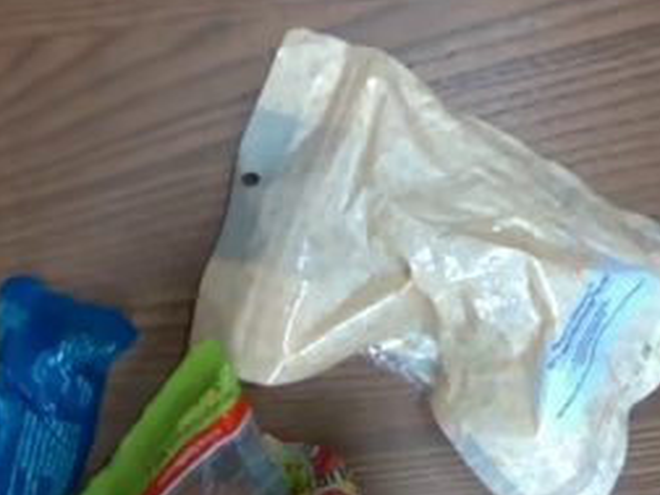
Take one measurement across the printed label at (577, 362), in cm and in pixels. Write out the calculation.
True size ≈ 7.2 cm
Edges: (546, 423), (628, 268)
Size in the image = √((628 - 546)² + (423 - 268)²) = 175 px
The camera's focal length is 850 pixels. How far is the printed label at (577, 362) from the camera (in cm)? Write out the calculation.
Distance = focal length × true size / size in the image = 850 × 7.2 / 175 = 35.0 cm
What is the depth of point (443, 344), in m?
0.357
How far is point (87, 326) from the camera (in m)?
0.351
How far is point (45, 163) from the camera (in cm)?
37.7
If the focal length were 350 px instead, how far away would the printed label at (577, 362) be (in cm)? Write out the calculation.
Distance = focal length × true size / size in the image = 350 × 7.2 / 175 = 14.4 cm
